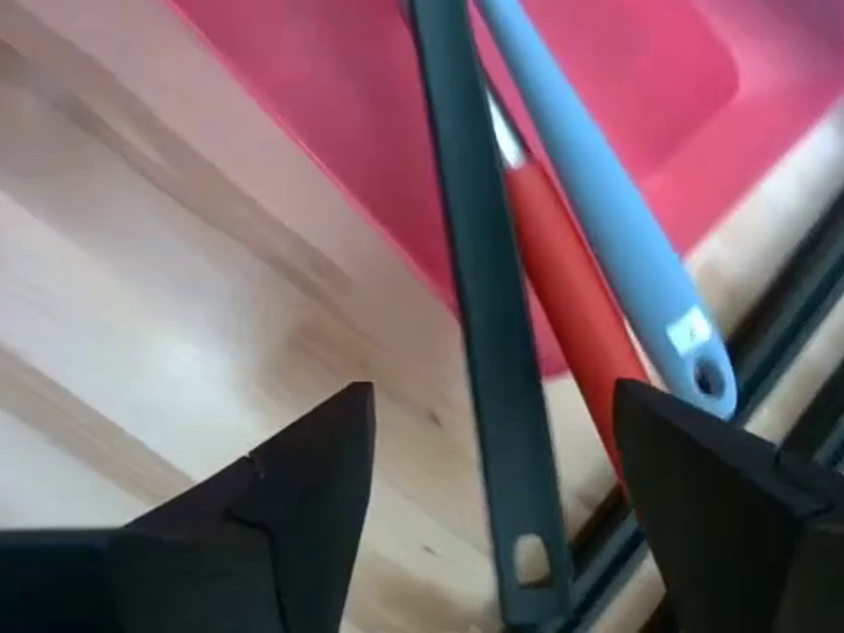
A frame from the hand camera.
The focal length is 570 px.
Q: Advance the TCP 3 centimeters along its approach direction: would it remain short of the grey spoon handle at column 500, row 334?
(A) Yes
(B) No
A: A
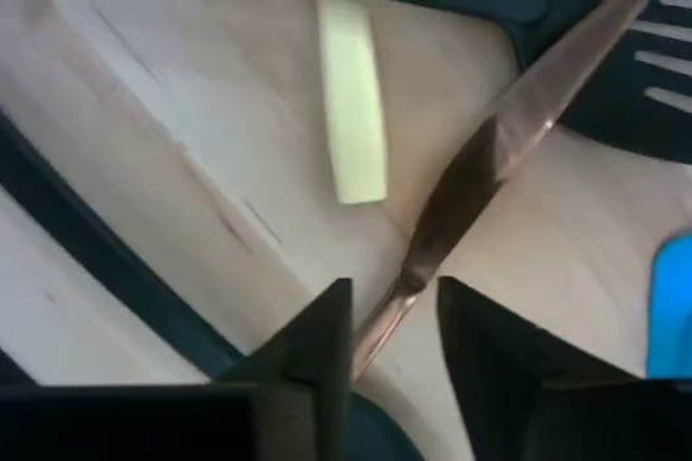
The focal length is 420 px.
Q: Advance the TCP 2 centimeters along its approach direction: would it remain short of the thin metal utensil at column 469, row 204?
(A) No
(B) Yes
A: B
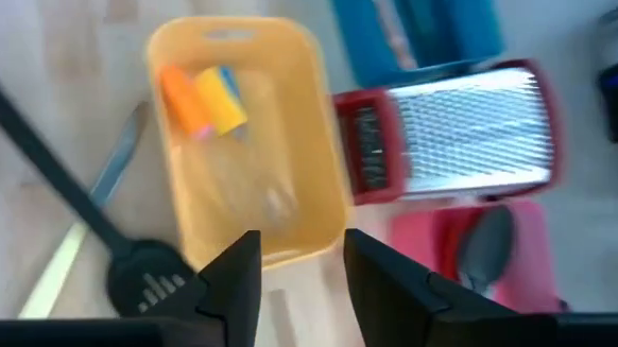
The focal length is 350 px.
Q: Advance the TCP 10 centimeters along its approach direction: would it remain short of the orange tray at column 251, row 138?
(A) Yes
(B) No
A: A
